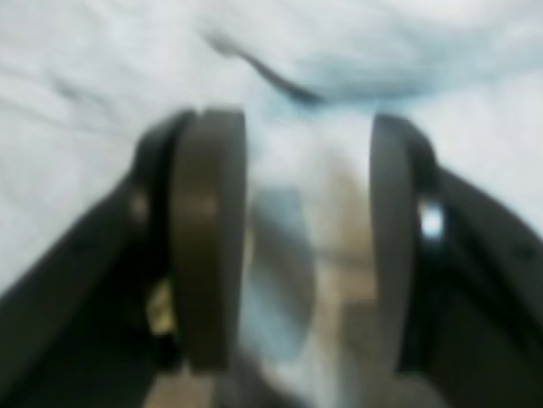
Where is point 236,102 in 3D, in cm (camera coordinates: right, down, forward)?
(-1.1, -3.3, 19.9)

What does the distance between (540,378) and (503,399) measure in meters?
0.011

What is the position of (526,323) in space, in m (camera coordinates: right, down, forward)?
(0.029, 0.014, 0.068)

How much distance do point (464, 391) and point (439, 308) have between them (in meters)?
0.012

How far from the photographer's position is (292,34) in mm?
186

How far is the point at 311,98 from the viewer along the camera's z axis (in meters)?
0.191

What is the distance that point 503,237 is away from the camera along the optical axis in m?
0.082

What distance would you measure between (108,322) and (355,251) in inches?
4.45

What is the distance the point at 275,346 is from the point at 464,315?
109mm

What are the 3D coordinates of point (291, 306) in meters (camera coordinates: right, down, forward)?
(0.007, 0.031, 0.188)

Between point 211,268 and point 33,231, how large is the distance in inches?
6.23

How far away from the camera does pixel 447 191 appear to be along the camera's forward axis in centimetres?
9.2

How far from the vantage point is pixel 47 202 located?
0.224m

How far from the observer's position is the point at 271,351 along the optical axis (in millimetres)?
186

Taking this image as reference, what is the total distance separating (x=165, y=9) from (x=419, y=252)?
6.00 inches

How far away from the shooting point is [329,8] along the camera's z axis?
0.182 m

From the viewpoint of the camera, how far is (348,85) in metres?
0.185

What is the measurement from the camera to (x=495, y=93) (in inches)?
6.80
